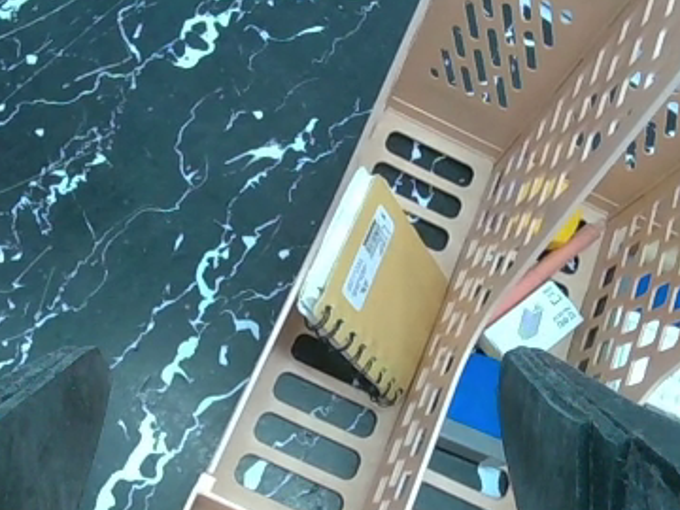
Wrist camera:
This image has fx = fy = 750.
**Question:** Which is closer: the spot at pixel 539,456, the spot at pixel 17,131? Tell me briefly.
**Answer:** The spot at pixel 539,456 is the nearer one.

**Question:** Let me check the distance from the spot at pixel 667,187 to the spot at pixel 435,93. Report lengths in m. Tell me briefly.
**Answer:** The distance is about 0.139m.

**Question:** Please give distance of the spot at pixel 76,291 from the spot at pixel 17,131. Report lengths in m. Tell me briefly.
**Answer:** 0.102m

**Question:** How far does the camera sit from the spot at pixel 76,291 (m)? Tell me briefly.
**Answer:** Estimated at 0.396m.

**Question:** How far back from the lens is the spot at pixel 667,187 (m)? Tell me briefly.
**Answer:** I'd estimate 0.404m.

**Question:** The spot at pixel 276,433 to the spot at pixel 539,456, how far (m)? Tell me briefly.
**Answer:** Close to 0.279m.

